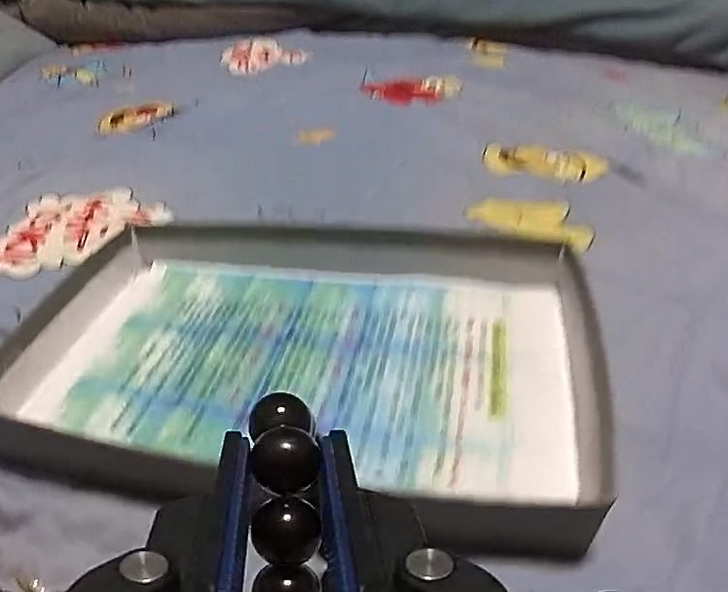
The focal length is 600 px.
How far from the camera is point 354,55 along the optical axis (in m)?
0.937

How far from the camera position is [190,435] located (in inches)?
10.66

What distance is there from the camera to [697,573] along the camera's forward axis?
19.8 centimetres

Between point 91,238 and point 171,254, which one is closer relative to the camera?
point 171,254

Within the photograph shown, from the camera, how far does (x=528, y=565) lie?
20.6 cm

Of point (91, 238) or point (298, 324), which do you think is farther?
point (91, 238)

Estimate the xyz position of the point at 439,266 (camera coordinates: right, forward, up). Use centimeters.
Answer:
(4.7, 36.7, 1.8)

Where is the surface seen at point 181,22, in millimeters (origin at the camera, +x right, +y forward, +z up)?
(-347, 1064, 548)

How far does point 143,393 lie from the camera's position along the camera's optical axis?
295 mm

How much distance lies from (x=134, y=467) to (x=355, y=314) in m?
0.164

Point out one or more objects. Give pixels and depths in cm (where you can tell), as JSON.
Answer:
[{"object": "black bead bracelet", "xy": [285, 517]}, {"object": "rolled blue blanket", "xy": [385, 1], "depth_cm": 105.9}]

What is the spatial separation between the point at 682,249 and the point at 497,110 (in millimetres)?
344

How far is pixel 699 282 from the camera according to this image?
14.79 inches

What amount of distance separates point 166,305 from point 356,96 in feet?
1.530

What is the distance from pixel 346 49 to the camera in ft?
3.157

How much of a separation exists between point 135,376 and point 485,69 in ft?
2.477

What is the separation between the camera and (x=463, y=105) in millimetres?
708

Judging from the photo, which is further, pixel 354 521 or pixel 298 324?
pixel 298 324
